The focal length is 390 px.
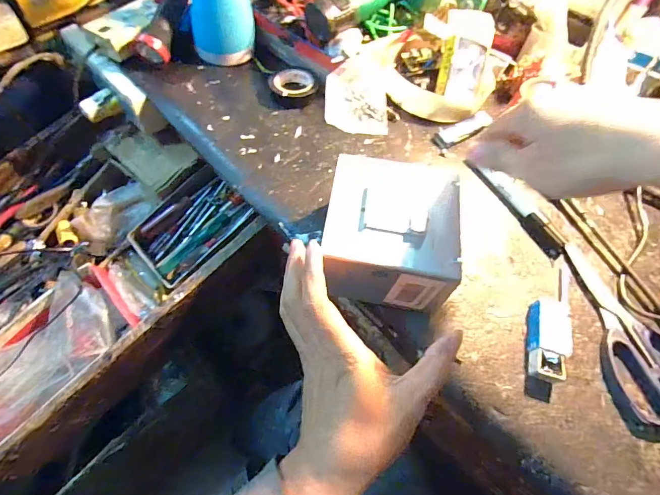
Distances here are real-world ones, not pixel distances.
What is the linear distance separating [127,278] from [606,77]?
680 mm

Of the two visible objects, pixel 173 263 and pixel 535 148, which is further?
pixel 173 263

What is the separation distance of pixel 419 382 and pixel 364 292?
0.332 ft

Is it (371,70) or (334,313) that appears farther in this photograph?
(371,70)

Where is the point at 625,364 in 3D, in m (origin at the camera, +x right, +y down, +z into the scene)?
(0.251, 0.099, 0.355)

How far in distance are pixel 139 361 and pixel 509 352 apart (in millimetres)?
420

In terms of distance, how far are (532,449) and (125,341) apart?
0.415m

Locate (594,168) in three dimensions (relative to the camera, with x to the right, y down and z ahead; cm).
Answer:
(14.7, -4.5, 22.4)

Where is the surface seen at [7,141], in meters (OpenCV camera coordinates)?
(-0.561, -0.184, 0.628)

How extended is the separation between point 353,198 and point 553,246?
233mm

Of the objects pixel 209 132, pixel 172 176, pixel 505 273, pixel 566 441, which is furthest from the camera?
pixel 172 176

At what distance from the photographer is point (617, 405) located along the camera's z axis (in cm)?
34.7

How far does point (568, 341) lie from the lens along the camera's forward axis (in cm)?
35.2

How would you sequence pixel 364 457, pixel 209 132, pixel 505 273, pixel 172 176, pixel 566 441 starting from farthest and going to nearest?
pixel 172 176
pixel 209 132
pixel 505 273
pixel 566 441
pixel 364 457

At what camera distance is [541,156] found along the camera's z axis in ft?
0.798

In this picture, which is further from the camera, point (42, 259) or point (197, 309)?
point (197, 309)

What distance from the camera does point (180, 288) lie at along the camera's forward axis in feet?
1.509

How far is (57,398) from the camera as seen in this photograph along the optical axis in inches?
16.90

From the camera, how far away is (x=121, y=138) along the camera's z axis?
55.0 cm

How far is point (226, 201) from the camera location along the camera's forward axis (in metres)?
0.538

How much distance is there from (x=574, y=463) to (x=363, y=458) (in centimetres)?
18.4

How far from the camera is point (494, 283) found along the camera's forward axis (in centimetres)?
39.0

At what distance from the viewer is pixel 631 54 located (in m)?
0.523
